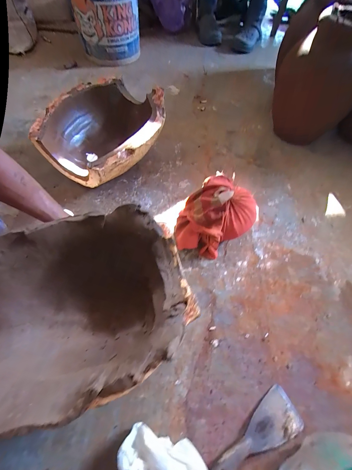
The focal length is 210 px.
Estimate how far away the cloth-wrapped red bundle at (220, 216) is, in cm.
52.8
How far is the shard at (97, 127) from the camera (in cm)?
61.2
